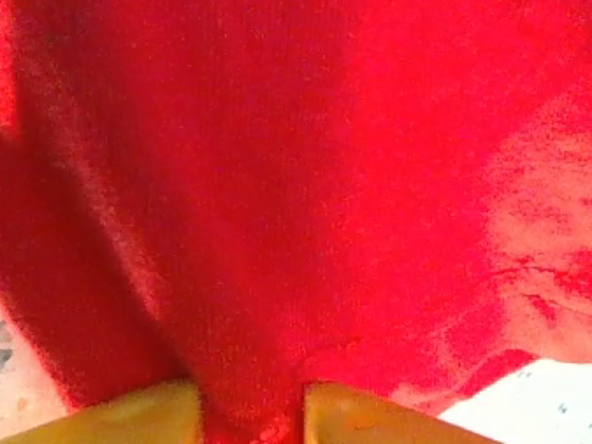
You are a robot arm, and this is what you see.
Estimate the real-world distance between the surface at (564, 299) and the red shirt near (346, 62).
a. 1.4 inches
b. 2.8 inches
-> b. 2.8 inches
What is the direct line distance between the surface at (318, 436) and the surface at (373, 362)?
a. 1.3 inches
b. 2.1 inches
c. 3.4 inches
-> a. 1.3 inches
Guess how far the surface at (564, 299) is from the lens.
a. 10.3 inches
b. 21.0 inches
c. 43.0 inches
d. 5.0 inches
-> d. 5.0 inches
The surface at (318, 436) or the surface at (578, 0), farther from camera?
a. the surface at (318, 436)
b. the surface at (578, 0)
-> b. the surface at (578, 0)
distance from camera to the red shirt near (346, 62)?
a. 3.1 inches
b. 5.4 inches
-> a. 3.1 inches
